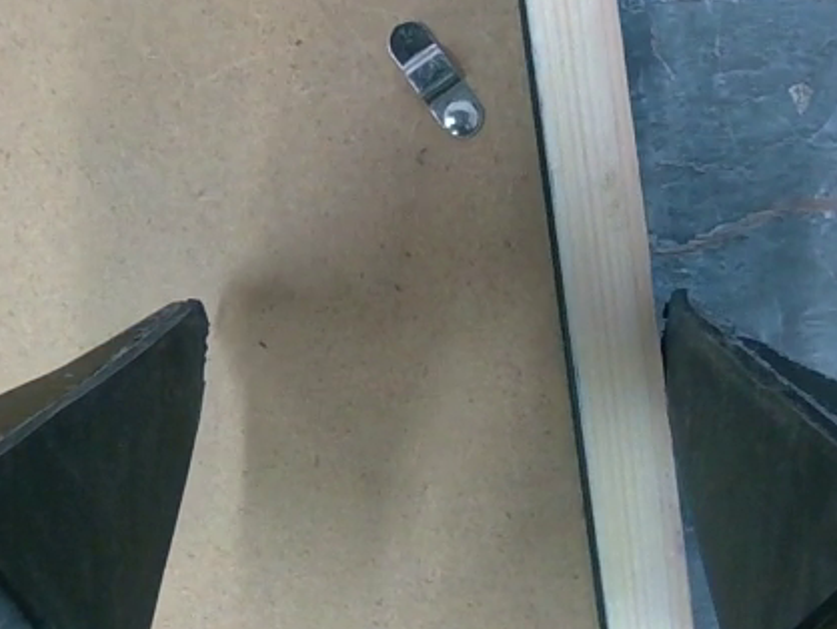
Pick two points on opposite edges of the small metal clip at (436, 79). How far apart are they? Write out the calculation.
Real size ≈ 2.5 cm
Opposite edges: (397, 26), (475, 133)
Size in the image = √((475 − 397)² + (133 − 26)²) = 132 px
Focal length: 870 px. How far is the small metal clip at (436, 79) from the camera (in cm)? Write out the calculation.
Distance from the camera = focal length × real size ÷ size in the image = 870 × 2.5 ÷ 132 = 16.5 cm
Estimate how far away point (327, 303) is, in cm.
16.8
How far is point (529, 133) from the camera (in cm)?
16.3
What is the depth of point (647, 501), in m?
0.15
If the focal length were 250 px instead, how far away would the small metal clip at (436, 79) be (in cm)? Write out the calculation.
Distance from the camera = focal length × real size ÷ size in the image = 250 × 2.5 ÷ 132 = 4.7 cm
